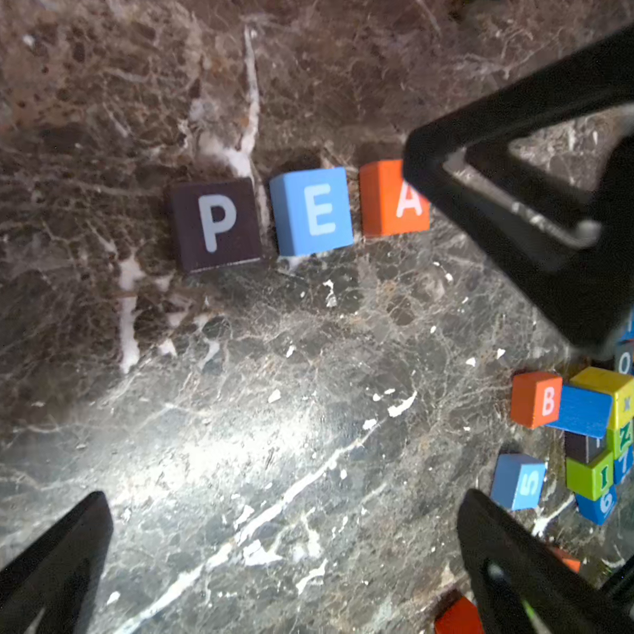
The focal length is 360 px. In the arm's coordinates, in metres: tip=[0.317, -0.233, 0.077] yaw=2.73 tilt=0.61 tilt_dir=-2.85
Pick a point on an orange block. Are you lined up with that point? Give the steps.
Orange block: at (395, 207)
Going straight down, the gripper lands at: (217, 426)
Offset right in the image ≈ 0.080 m
Offset up in the image ≈ 0.087 m
Image right, in the arm's axes = (cos(yaw), sin(yaw)) = (cos(2.73), sin(2.73)) = (-0.916, 0.400)
Image up, in the arm's axes = (-sin(yaw), cos(yaw)) = (-0.400, -0.916)
Move = offset right × image right + offset up × image up = 0.080 × (-0.916, 0.400) + 0.087 × (-0.400, -0.916) = (-0.108, -0.048) m
Target = tip + move = (0.317, -0.233) + (-0.108, -0.048) = (0.209, -0.281) m
Distance to move = √((-0.108)² + (-0.048)²) = 0.118 m
Lined up (within 0.02 m)? 0.118 ≥ 0.02, so no
